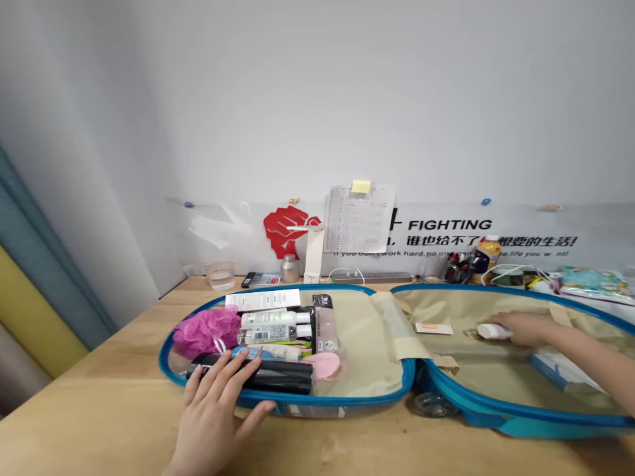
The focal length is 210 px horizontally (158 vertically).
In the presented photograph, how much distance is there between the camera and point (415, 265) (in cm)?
79.2

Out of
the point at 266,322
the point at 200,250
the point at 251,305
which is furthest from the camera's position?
the point at 200,250

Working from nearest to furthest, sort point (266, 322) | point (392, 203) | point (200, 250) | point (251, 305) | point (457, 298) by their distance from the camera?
point (266, 322) → point (251, 305) → point (457, 298) → point (392, 203) → point (200, 250)

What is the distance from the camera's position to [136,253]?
23.30 inches

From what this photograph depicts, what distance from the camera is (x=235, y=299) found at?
1.540 feet

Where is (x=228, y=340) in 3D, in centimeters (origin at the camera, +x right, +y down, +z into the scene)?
(-17.2, 26.4, 39.2)

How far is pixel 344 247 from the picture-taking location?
0.751 meters

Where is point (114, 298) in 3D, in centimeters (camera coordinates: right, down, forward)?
(-63.8, 25.4, 63.2)

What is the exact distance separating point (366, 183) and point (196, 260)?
734 millimetres

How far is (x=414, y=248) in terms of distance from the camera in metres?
0.770

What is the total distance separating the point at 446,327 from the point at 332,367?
31.4 centimetres

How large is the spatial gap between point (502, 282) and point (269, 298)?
2.406ft

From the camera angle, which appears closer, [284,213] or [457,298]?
[457,298]

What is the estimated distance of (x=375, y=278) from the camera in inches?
31.01

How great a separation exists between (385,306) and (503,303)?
1.074 ft

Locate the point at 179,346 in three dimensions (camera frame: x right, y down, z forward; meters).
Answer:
(-0.254, 0.266, 0.369)

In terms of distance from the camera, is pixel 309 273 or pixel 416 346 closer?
pixel 416 346

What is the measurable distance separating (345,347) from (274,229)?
0.495m

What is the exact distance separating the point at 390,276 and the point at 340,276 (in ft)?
0.625

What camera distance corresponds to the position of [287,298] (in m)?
0.477

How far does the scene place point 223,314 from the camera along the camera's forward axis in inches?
15.87

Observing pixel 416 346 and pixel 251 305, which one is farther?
pixel 251 305

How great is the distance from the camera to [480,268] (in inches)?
28.98
